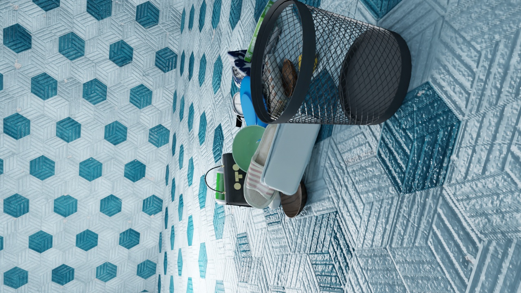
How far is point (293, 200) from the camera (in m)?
0.98
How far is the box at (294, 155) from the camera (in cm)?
97.9
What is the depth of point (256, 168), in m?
1.05
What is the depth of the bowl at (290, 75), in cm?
105.7
